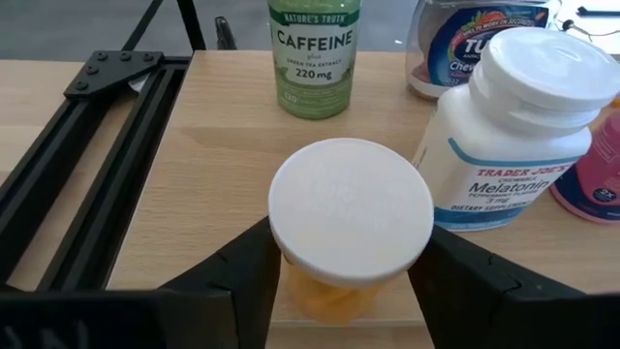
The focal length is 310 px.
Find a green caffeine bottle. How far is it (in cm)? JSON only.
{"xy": [312, 52], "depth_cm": 15.4}
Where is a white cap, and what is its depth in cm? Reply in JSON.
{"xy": [349, 218], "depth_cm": 8.2}
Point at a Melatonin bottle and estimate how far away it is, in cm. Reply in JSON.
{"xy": [509, 145], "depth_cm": 10.2}
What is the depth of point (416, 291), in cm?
9.6
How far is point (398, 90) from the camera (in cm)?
20.9
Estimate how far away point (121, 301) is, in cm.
3.5
